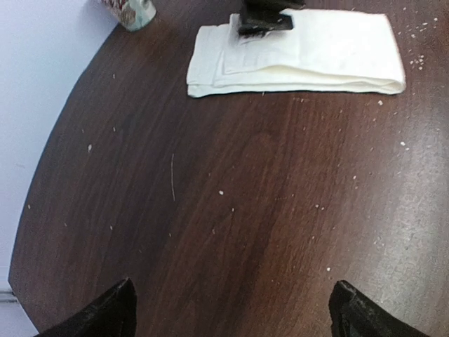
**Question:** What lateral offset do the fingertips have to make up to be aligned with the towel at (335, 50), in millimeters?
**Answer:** Right: 119mm

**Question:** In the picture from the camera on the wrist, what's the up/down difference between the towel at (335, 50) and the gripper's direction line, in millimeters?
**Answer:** Up: 124mm

